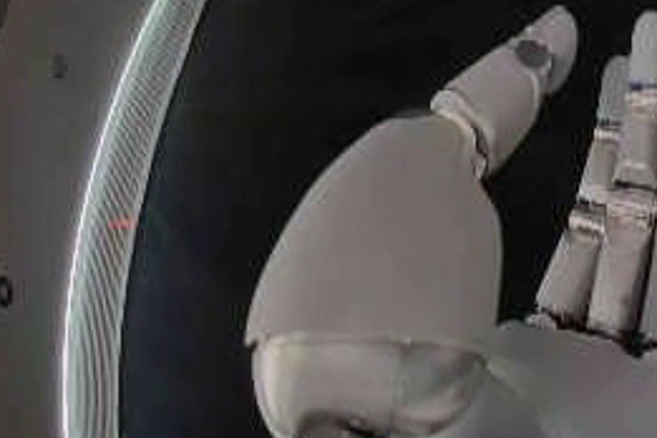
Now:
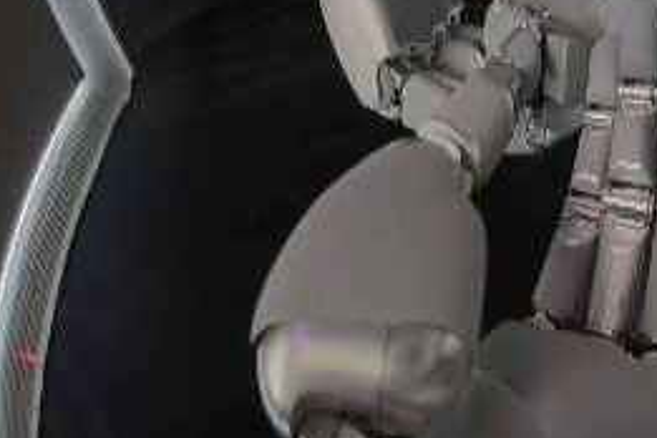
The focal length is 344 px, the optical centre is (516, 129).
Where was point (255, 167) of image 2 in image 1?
[338, 20]
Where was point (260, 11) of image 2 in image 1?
out of view
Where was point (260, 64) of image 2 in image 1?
out of view
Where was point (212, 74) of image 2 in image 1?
out of view
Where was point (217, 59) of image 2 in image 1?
out of view
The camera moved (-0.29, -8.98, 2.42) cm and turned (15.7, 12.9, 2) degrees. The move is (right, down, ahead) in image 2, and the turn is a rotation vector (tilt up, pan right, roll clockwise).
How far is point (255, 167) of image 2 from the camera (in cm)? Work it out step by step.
In image 1: (338, 20)
Lens distortion: too large to triangulate
Estimated depth ≈ 87.6 cm
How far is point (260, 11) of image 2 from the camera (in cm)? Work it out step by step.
In image 1: out of view, so can't triangulate
Estimated depth ≈ 125.0 cm
